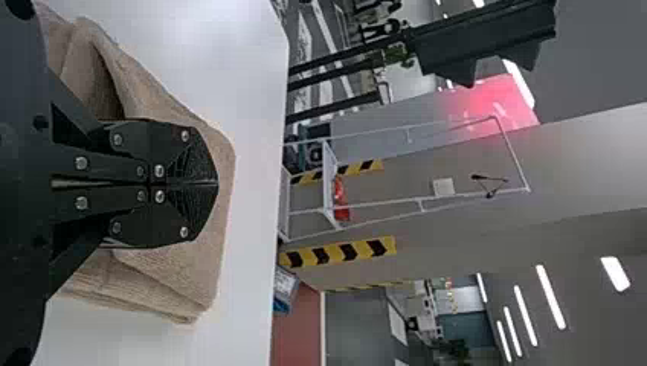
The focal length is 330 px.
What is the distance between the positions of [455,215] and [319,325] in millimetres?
1575

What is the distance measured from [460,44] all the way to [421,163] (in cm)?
78.7

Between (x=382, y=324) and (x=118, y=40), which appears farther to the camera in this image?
(x=382, y=324)

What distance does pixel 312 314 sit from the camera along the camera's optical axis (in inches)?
108.13

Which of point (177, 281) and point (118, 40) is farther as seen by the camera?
point (118, 40)

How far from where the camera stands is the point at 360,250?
2.13 m

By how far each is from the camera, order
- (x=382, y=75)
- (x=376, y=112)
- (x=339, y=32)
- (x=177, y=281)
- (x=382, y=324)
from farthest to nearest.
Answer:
(x=382, y=75) → (x=339, y=32) → (x=382, y=324) → (x=376, y=112) → (x=177, y=281)

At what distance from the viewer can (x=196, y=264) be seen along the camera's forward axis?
10.65 inches

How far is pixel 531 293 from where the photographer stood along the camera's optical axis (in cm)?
628.3

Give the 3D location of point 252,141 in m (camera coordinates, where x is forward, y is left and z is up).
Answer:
(0.498, 0.114, 0.061)

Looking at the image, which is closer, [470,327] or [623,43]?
[623,43]

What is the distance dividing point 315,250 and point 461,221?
943 mm

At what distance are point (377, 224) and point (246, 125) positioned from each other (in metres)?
1.75

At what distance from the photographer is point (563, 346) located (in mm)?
5130

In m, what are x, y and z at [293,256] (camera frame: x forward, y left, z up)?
(2.261, 0.237, -0.514)

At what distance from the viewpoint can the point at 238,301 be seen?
1.273 feet

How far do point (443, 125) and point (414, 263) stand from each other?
995 mm

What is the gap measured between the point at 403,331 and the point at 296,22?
6.66 metres

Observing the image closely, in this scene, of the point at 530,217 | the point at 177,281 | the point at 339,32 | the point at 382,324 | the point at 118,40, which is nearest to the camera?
the point at 177,281

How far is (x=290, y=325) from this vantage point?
2347mm

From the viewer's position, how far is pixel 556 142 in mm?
2031

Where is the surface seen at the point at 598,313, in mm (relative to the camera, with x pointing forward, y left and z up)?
(3778, -3110, -1517)

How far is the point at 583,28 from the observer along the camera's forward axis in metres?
3.08
